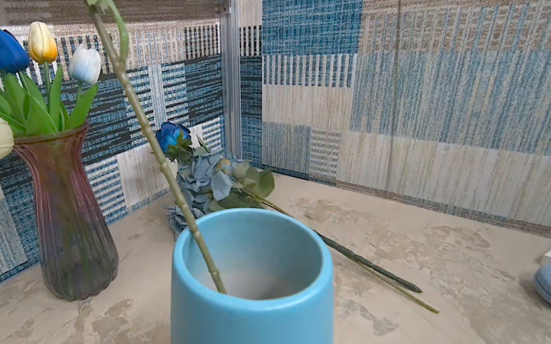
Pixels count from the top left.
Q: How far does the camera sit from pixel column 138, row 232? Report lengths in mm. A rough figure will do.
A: About 541 millimetres
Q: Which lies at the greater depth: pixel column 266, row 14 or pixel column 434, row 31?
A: Pixel column 266, row 14
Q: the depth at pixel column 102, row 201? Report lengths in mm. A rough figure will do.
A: About 578 millimetres
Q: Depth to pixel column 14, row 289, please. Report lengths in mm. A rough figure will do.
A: About 392 millimetres
